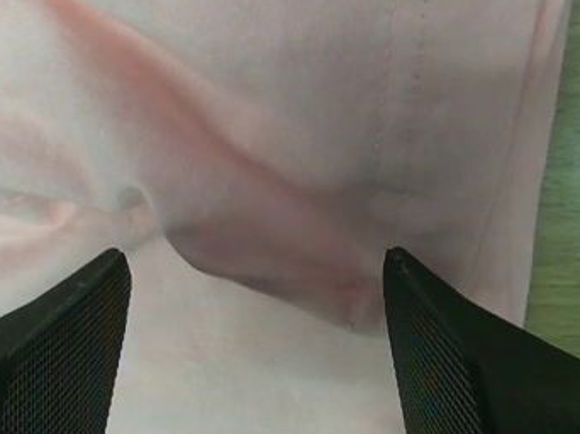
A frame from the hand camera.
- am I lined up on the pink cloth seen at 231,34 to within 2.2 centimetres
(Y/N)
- N
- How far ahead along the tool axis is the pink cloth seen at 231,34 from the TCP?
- 3.4 centimetres
